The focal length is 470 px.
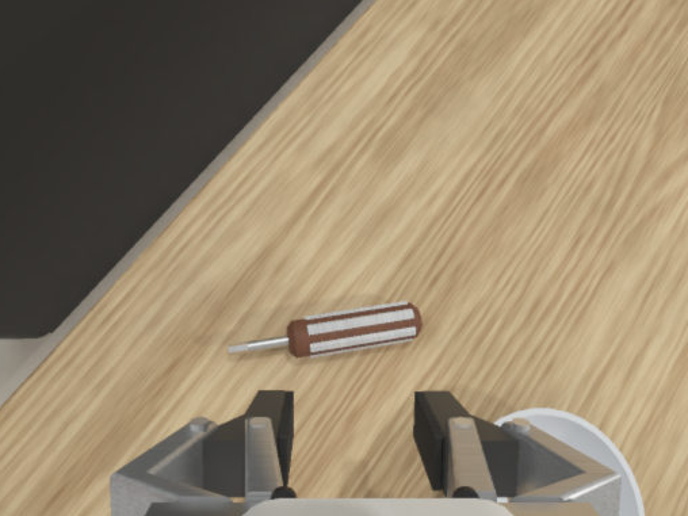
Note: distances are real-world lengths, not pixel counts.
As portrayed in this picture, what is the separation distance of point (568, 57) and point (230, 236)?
0.827 ft

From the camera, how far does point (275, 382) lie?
0.810 ft

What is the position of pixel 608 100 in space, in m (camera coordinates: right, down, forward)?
(0.176, -0.105, 0.312)

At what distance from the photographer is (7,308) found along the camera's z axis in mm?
730

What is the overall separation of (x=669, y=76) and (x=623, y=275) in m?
0.149

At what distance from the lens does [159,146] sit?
79.5 cm

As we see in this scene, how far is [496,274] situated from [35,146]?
21.10 inches

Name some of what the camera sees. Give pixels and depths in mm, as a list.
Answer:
- screwdriver (343, 331): 237 mm

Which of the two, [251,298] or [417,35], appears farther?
[417,35]

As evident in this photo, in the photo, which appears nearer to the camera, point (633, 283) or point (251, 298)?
point (251, 298)

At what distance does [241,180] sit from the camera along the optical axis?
0.261m

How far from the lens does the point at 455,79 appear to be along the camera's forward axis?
295 millimetres

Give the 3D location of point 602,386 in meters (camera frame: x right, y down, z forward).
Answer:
(0.148, 0.074, 0.277)

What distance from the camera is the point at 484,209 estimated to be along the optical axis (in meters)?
0.283

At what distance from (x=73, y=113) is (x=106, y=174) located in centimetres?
17.2

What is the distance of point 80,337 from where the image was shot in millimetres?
234

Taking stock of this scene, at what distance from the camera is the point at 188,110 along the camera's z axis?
797 millimetres
